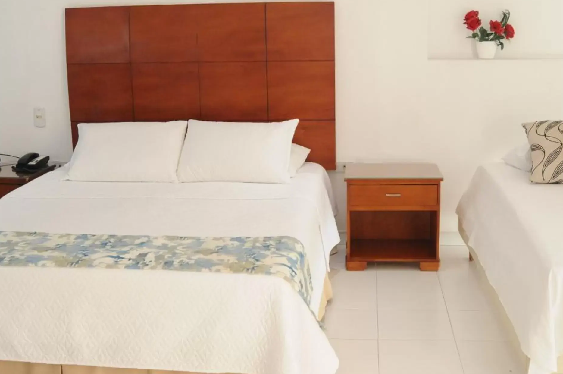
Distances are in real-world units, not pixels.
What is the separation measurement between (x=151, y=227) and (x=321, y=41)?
62.7 inches

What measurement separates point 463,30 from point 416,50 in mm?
414

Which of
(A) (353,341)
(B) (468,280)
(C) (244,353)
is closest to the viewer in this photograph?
(C) (244,353)

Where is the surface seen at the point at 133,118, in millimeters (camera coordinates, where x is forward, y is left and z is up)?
(4113, 912, 422)

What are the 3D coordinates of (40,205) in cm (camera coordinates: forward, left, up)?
(326, 116, -8)

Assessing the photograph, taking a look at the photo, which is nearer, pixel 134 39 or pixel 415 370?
pixel 415 370

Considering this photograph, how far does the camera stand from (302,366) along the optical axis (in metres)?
2.32

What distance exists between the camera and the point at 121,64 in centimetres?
404

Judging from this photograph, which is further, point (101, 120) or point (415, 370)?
point (101, 120)

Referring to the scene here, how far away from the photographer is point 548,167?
10.6 ft

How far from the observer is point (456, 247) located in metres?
4.04

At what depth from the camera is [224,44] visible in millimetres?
3903

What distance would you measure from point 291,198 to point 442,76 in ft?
4.25

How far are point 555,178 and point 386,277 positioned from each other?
3.39ft

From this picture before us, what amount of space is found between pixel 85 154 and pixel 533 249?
2.40 meters

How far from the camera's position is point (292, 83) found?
12.8 ft

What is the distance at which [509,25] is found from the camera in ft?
12.6

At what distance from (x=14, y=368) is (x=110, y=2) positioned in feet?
7.69

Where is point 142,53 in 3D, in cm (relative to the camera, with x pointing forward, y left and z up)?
(400, 84, 81)

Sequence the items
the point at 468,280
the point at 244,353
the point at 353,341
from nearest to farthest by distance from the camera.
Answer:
the point at 244,353
the point at 353,341
the point at 468,280

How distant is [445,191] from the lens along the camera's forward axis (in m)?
4.02

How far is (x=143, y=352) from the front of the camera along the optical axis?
2.37 metres
